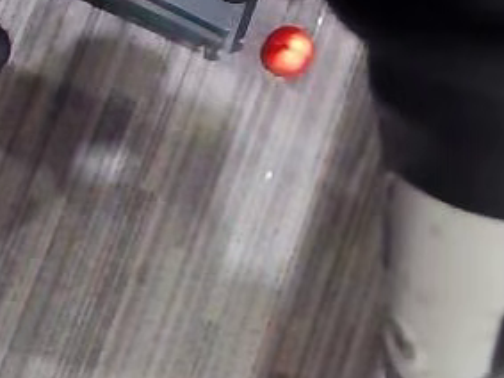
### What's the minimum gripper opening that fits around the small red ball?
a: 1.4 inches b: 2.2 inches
b

